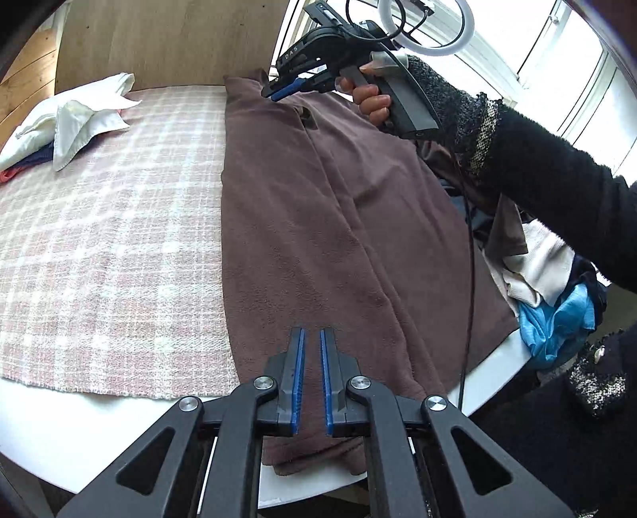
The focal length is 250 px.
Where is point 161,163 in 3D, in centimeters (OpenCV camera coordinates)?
(-16.7, -11.5, 21.0)

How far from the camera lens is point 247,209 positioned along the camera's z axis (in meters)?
0.183

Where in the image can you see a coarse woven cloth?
[111, 246]

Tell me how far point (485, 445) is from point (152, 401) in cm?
16.3

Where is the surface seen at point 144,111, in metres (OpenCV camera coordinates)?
(-0.275, -0.256, 0.262)

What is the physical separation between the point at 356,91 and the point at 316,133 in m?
0.106

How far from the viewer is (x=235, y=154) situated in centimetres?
21.5

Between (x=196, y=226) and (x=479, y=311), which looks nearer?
(x=196, y=226)

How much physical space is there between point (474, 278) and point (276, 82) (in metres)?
0.342

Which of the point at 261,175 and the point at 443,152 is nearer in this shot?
the point at 261,175

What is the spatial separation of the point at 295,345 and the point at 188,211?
157mm

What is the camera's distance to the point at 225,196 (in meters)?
0.189

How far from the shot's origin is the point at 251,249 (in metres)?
0.168

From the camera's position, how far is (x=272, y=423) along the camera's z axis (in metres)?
0.063

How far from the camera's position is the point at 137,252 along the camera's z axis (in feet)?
0.506

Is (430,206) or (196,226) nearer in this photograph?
(196,226)

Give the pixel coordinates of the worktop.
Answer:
(79, 430)

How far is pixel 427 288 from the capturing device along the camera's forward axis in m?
0.218

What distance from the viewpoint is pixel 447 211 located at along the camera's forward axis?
0.293 m
